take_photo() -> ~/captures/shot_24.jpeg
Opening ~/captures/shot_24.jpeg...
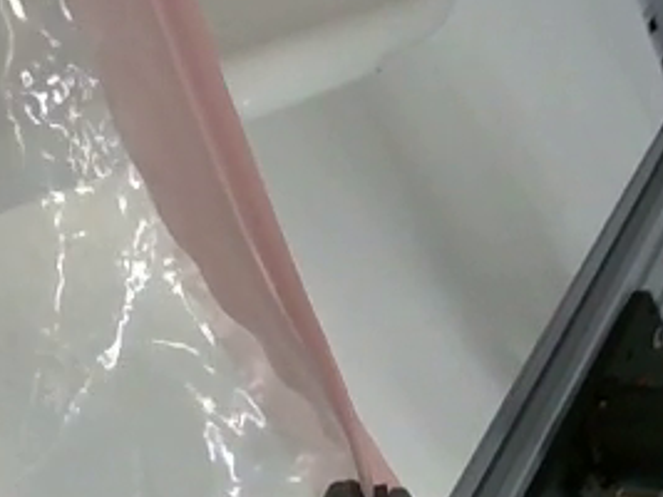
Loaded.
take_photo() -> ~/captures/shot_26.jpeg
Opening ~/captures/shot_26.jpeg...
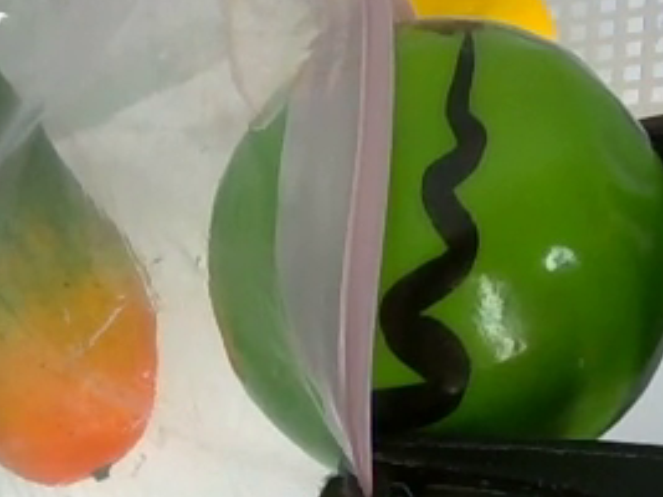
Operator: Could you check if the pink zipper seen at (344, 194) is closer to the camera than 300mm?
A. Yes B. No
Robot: A.
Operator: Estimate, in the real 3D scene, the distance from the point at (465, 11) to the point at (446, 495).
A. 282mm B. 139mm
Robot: A.
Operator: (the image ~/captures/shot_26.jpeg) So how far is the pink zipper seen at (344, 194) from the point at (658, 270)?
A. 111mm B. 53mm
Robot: B.
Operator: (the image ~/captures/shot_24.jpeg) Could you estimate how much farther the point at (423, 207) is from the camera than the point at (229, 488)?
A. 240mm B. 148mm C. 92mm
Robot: C.
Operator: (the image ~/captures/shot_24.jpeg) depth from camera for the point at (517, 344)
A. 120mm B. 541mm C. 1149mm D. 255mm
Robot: B.
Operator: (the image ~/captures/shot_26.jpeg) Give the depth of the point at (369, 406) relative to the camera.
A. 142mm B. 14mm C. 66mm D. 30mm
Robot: A.
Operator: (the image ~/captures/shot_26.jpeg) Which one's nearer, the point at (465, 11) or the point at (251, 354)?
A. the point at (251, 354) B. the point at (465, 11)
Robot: A.
